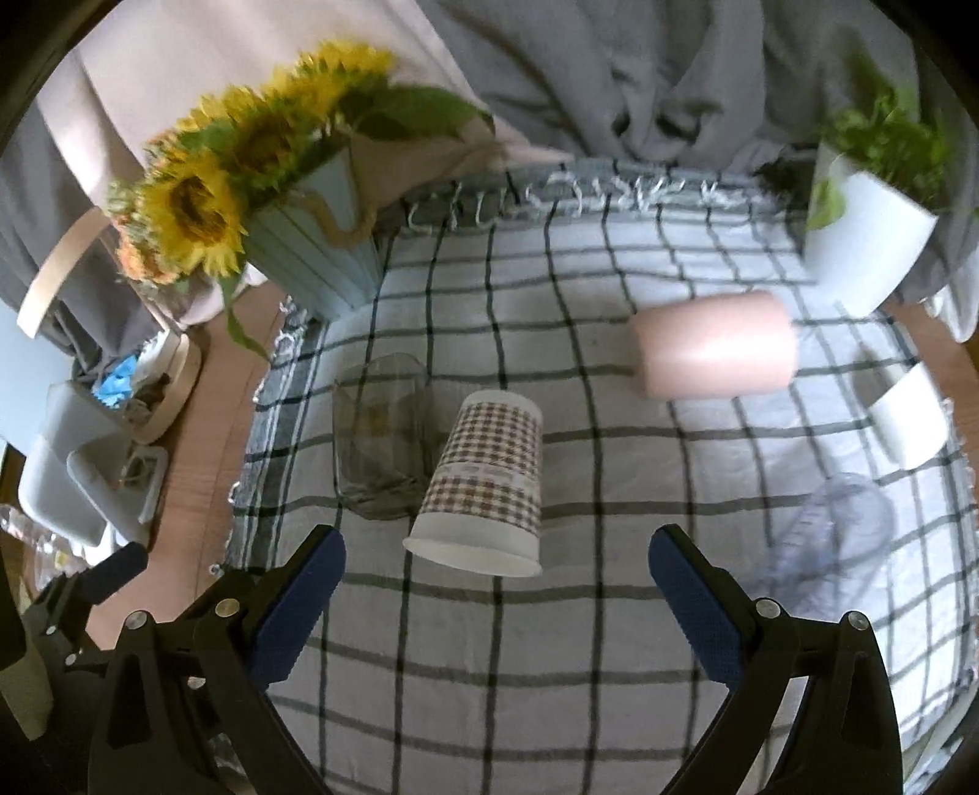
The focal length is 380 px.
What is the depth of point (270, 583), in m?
0.075
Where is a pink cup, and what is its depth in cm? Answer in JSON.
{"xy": [716, 355], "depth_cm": 19.6}
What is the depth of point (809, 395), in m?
0.217
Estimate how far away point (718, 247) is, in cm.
30.8
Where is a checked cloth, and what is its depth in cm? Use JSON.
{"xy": [551, 673], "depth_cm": 17.7}
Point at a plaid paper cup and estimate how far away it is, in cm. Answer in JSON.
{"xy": [484, 484], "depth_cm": 17.6}
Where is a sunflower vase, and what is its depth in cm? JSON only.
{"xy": [312, 245], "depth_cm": 26.9}
